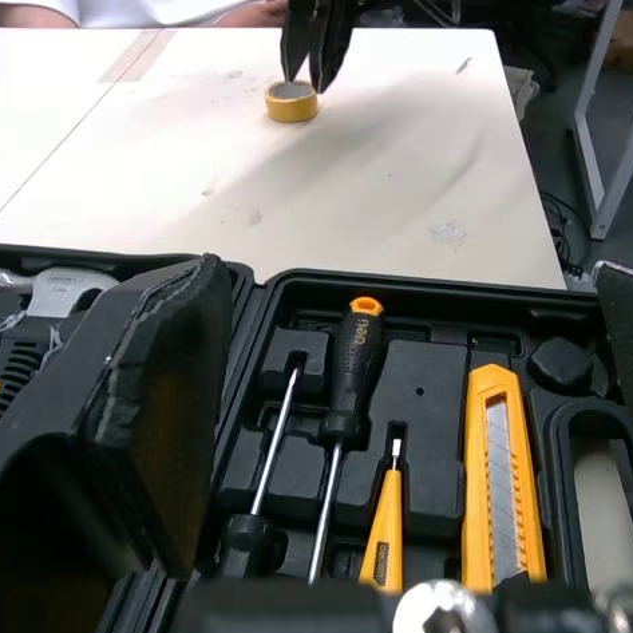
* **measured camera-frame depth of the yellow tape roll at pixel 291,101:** 46.2 cm
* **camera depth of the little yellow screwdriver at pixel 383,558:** 19.4 cm
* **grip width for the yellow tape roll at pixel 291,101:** 4.5 cm
